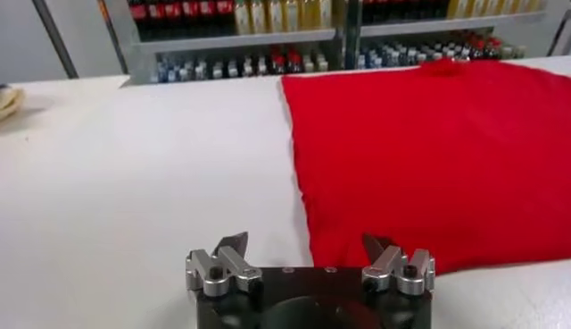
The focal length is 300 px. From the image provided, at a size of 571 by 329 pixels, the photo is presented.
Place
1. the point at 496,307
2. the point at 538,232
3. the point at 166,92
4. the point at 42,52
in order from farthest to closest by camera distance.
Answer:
the point at 42,52, the point at 166,92, the point at 538,232, the point at 496,307

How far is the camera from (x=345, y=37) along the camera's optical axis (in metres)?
1.235

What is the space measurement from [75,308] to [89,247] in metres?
0.065

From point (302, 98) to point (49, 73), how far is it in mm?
2090

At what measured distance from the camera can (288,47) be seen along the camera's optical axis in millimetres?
1491

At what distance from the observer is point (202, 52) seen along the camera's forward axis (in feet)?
5.044

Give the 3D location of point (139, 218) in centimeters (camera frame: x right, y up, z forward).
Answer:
(-15.5, -5.2, 31.1)

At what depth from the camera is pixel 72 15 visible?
5.569ft

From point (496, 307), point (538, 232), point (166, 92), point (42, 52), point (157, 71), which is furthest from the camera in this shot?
point (42, 52)

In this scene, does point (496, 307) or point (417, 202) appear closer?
point (496, 307)

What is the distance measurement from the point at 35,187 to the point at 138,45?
1.099 meters

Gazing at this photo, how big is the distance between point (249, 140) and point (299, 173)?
11.0 cm

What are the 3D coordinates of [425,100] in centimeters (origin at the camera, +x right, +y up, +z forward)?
(23.5, 11.5, 49.3)

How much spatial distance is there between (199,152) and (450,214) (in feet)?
1.034

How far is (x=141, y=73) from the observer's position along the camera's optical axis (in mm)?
1378

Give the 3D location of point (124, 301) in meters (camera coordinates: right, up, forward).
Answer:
(-0.131, -0.107, 0.237)

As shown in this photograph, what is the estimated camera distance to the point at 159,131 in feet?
1.520

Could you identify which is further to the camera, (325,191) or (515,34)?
(515,34)

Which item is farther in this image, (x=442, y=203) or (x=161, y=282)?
(x=442, y=203)

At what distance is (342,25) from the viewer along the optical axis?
122.7cm

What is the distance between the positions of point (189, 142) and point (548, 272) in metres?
0.423

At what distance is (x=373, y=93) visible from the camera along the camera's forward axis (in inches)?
20.64

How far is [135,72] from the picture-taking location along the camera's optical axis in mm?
1311
